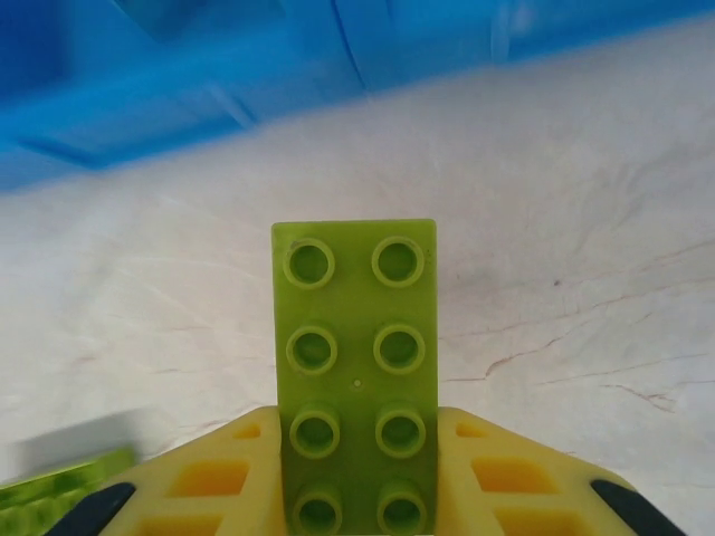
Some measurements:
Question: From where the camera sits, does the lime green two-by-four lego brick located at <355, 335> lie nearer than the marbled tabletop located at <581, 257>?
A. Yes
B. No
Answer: A. Yes

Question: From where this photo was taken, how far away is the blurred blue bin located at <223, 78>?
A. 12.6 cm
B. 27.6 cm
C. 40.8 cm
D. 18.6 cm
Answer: A. 12.6 cm

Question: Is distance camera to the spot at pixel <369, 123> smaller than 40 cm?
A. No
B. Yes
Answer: B. Yes

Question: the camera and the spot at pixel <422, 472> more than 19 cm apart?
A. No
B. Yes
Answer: A. No

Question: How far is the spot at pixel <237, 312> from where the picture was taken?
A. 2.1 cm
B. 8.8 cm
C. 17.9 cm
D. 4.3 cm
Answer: C. 17.9 cm

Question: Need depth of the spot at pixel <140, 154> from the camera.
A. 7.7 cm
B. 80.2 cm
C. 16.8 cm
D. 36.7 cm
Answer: C. 16.8 cm

